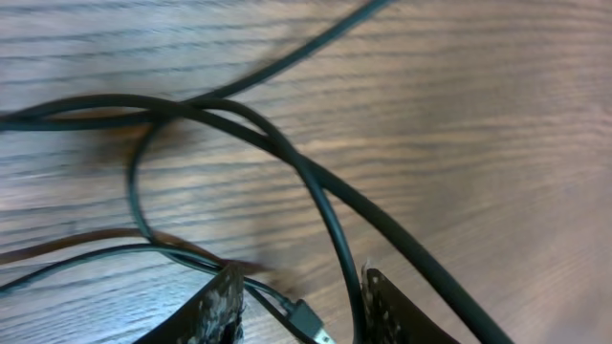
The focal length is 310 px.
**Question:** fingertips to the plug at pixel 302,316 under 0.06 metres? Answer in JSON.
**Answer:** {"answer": false}

